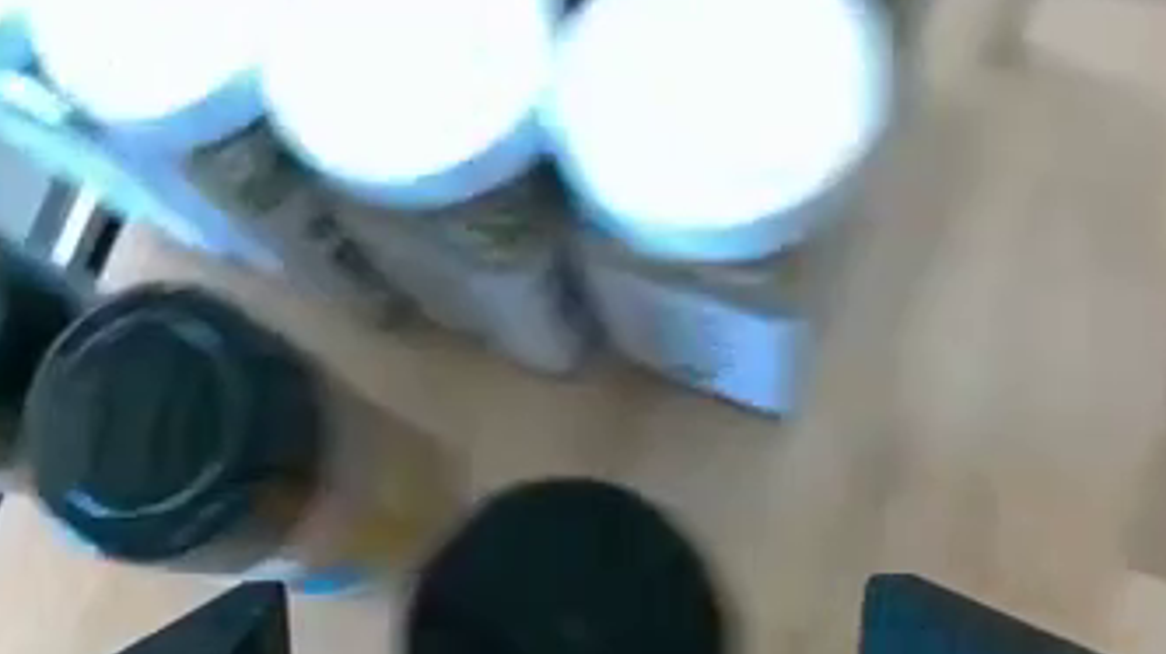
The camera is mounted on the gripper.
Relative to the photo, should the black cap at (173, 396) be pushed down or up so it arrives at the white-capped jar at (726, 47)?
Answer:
up
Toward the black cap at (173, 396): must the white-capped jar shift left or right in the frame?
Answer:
left
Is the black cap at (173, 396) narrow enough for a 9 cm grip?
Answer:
yes
